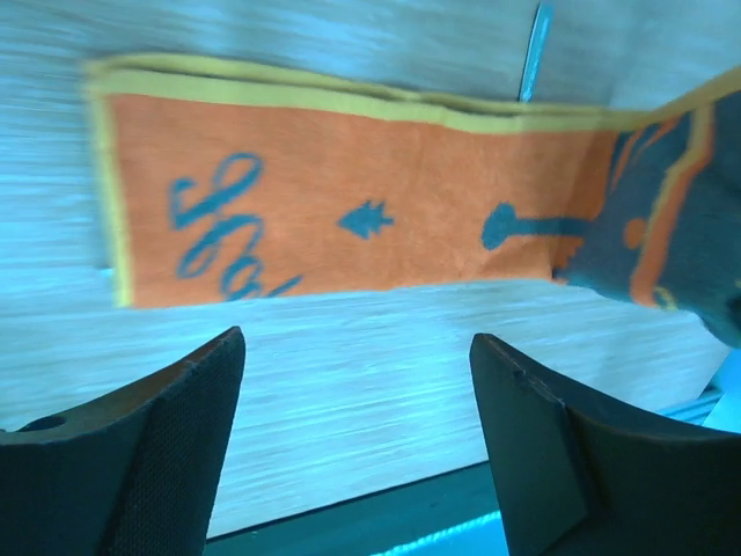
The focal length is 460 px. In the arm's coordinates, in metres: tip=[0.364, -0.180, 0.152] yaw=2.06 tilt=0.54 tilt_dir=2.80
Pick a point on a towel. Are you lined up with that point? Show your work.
Towel: pixel (256, 180)
Going straight down, the gripper lands at: (268, 205)
Offset right in the picture ≈ -0.005 m
Offset up in the picture ≈ 0.015 m
Picture right, in the arm's axes = (cos(yaw), sin(yaw)) = (cos(2.06), sin(2.06)) = (-0.470, 0.883)
Picture up, in the arm's axes = (-sin(yaw), cos(yaw)) = (-0.883, -0.470)
Move = offset right × picture right + offset up × picture up = -0.005 × (-0.470, 0.883) + 0.015 × (-0.883, -0.470) = (-0.011, -0.011) m
New position = tip + move = (0.364, -0.180) + (-0.011, -0.011) = (0.353, -0.191) m
Distance to move = √((-0.011)² + (-0.011)²) = 0.016 m
Lined up (within 0.02 m)? 0.016 < 0.02, so yes
